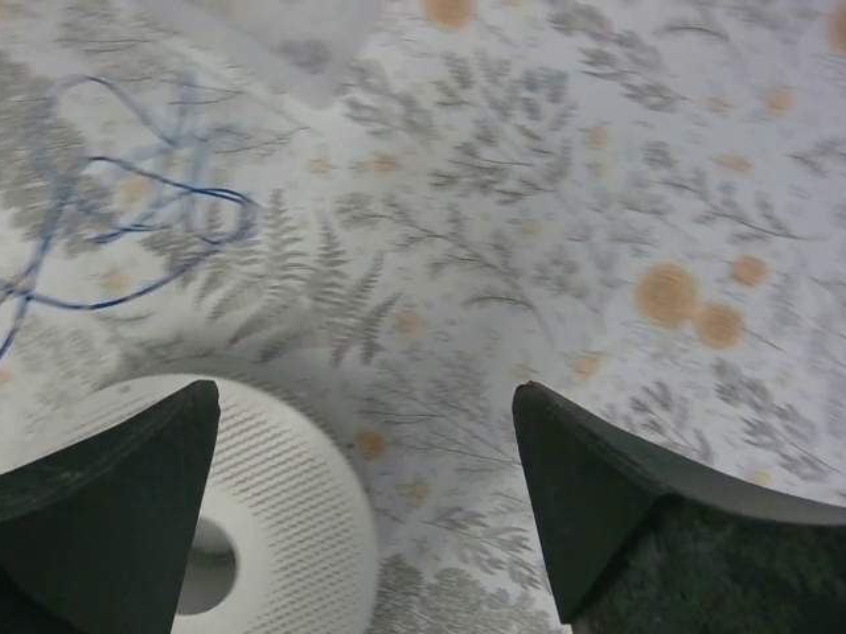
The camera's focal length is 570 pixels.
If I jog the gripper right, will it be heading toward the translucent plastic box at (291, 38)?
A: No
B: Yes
A: No
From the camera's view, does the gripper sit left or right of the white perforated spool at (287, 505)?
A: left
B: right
B: right
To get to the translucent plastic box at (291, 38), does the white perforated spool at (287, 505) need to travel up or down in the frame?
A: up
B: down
A: up
